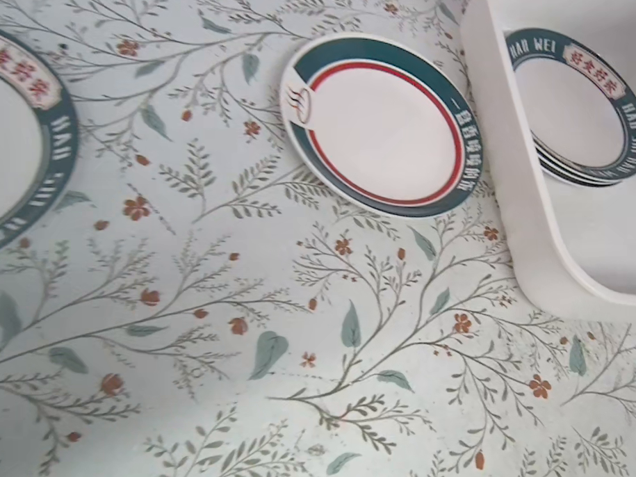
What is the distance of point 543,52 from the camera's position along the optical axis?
1.621 ft

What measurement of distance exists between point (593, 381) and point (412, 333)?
164 millimetres

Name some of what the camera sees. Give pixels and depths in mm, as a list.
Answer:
- red-ringed plate (376, 126): 405 mm

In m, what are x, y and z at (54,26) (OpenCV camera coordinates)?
(-0.183, -0.138, 0.376)

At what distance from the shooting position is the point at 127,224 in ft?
1.035

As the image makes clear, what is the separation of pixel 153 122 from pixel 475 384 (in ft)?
0.950

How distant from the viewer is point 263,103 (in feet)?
1.278

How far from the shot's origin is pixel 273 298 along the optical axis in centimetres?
31.5

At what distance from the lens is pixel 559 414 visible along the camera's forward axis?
0.328m

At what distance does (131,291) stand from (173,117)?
13.0 centimetres

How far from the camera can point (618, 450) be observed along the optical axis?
12.77 inches

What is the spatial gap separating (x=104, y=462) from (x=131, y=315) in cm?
7.8

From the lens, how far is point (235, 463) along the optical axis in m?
0.265

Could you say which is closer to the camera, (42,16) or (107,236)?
(107,236)

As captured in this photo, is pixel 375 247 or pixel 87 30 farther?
pixel 87 30

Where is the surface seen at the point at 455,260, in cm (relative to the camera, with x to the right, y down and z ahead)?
(11.2, 1.8, 37.1)

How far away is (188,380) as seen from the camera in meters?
0.280
